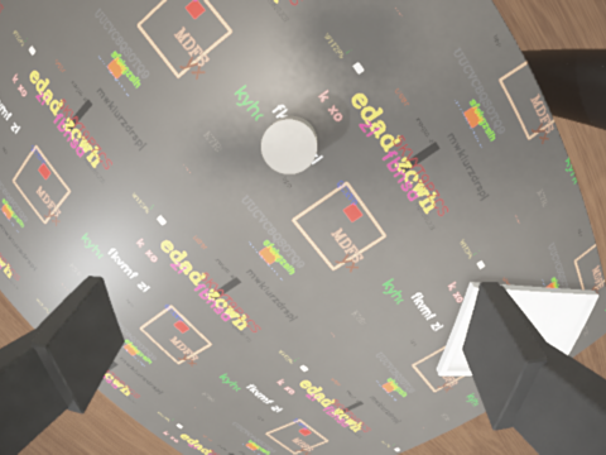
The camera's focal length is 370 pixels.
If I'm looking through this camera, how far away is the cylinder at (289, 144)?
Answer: 0.25 m.
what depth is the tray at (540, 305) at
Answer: 0.32 m.
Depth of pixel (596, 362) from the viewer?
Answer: 1.19 m.
